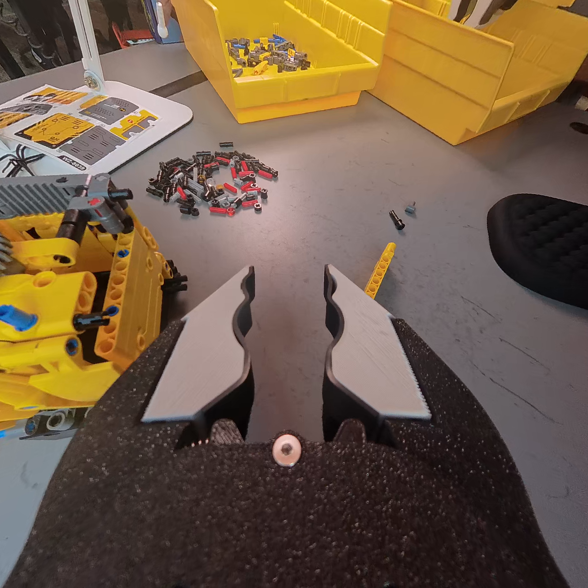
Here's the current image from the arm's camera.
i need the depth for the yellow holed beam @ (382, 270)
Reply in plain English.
Depth: 19 centimeters.
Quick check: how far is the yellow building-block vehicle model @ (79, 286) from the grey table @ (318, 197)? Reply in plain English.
Estimated: 23 centimeters.
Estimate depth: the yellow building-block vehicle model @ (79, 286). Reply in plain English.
It's about 8 centimeters away.
